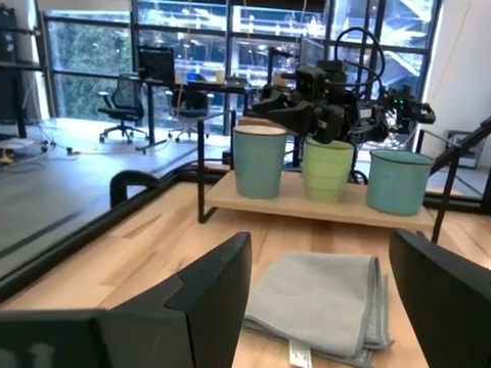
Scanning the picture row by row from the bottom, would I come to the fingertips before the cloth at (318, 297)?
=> No.
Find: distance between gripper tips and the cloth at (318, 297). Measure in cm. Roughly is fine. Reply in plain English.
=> The separation between the fingertips and the cloth measures 29 centimeters.
